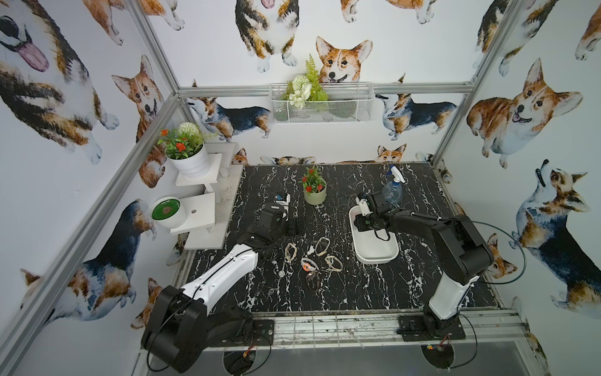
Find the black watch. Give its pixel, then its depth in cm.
(313, 278), 86.7 cm
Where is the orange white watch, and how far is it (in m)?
(308, 265), 0.868 m
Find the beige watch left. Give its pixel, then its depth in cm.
(287, 255), 91.5 cm
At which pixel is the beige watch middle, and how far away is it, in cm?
(322, 246), 94.8 cm
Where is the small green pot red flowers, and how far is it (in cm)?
(314, 185), 100.2 cm
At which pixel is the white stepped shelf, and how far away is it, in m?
(220, 156), 0.959 m
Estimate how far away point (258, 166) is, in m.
1.252
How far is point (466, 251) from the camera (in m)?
0.502
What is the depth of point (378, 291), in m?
0.840
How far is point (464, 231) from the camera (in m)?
0.546
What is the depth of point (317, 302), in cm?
81.6
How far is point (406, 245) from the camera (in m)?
0.952
